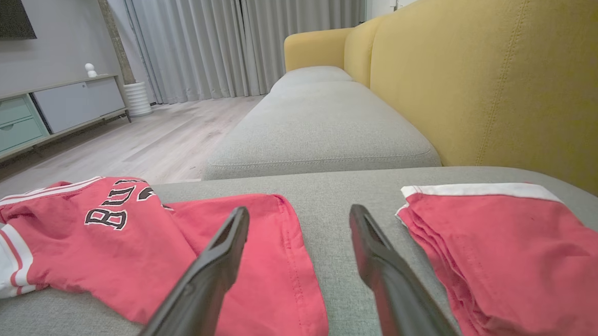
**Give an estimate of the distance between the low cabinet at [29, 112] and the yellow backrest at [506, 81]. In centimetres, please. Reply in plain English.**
approx 263 centimeters

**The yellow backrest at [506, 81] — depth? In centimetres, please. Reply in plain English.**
Maybe 44 centimeters.

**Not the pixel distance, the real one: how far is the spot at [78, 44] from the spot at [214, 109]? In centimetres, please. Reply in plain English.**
I'd say 144 centimeters.

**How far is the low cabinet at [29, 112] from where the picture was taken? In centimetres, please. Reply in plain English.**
It's 173 centimeters away.

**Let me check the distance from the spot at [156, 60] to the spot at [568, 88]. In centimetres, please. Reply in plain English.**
~415 centimeters

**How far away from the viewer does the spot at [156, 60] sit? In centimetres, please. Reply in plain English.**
About 353 centimeters from the camera.

